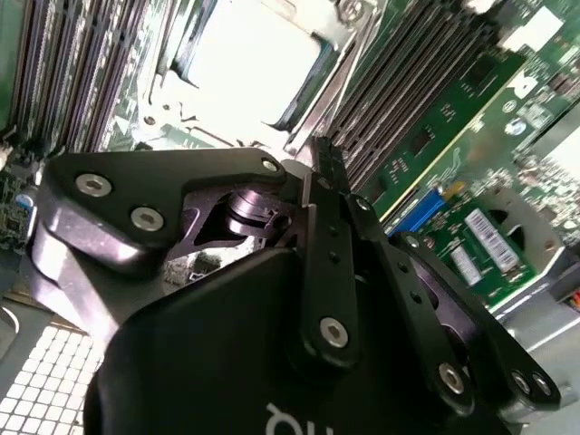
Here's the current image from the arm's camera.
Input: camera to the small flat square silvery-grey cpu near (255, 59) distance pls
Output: About 139 mm
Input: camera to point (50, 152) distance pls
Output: About 160 mm
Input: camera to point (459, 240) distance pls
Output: About 163 mm
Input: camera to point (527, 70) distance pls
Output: About 153 mm
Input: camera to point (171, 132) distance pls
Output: About 164 mm
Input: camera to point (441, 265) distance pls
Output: About 122 mm
